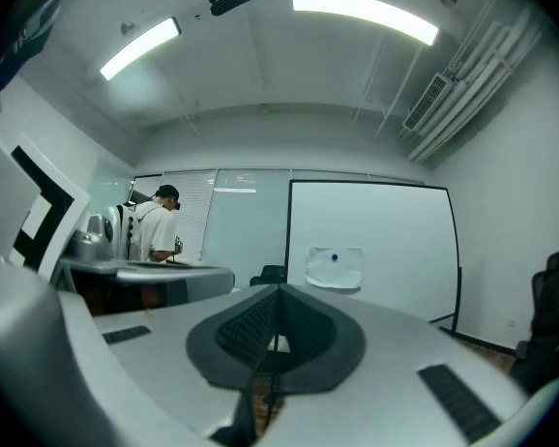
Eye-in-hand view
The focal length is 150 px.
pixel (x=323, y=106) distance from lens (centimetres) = 177.5
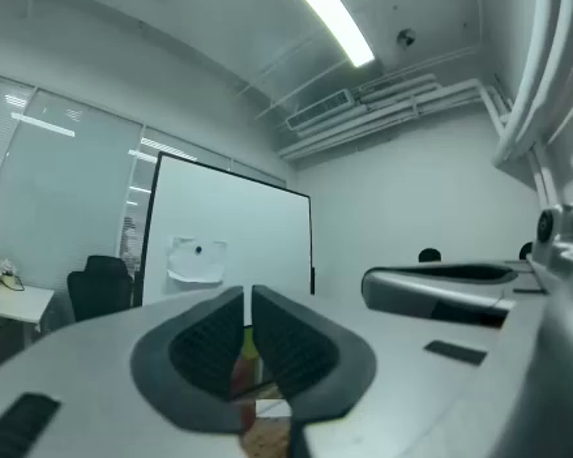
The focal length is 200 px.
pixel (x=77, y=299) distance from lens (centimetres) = 81.3
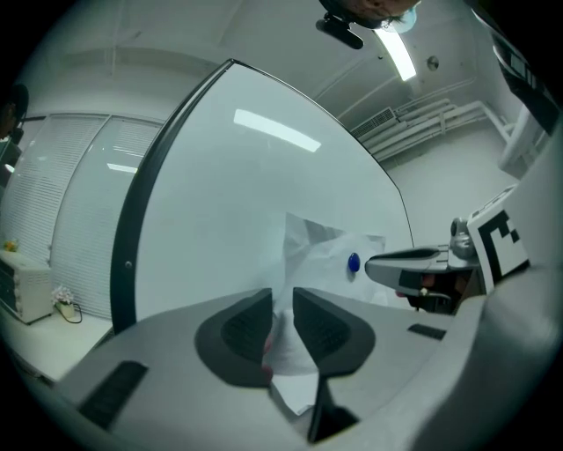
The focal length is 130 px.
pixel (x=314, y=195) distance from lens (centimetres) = 17.2
